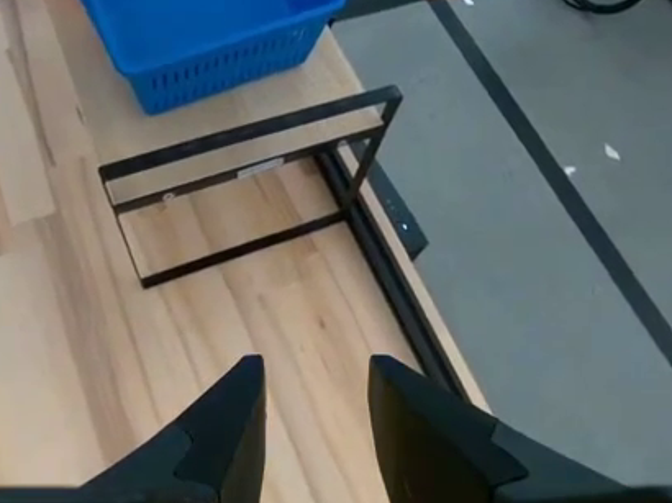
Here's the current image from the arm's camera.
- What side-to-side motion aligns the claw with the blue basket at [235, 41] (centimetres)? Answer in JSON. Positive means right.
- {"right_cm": -3.3}
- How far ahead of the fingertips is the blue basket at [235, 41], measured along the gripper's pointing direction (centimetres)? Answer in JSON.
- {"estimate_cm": 26.0}
